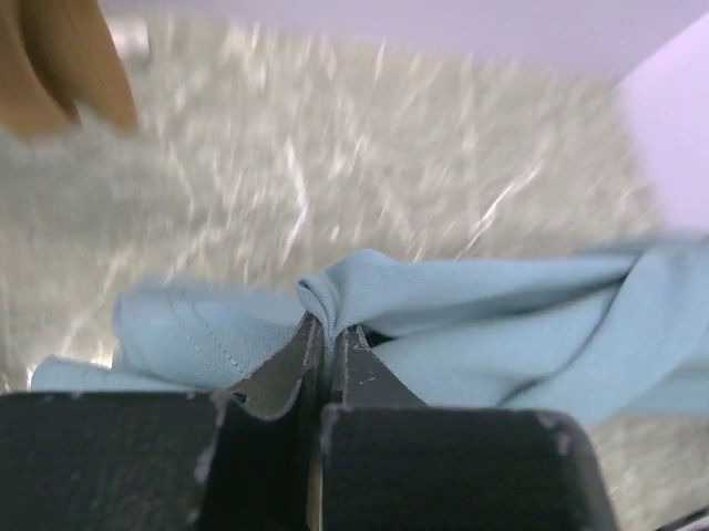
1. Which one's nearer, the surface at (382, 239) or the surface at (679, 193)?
Of the surface at (382, 239) and the surface at (679, 193), nearest the camera position is the surface at (382, 239).
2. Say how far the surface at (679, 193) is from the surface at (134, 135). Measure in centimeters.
distance from the surface at (679, 193) to the surface at (134, 135) is roughly 84.0 centimeters
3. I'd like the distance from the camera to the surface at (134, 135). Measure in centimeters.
The depth at the surface at (134, 135) is 45.4 centimeters.
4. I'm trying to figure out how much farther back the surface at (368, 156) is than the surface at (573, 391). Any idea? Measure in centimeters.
The surface at (368, 156) is more remote from the camera than the surface at (573, 391) by 38.9 centimeters.
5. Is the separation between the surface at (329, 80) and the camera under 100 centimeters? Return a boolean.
True
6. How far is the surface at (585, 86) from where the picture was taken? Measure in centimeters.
The surface at (585, 86) lies at roughly 77.7 centimeters from the camera.
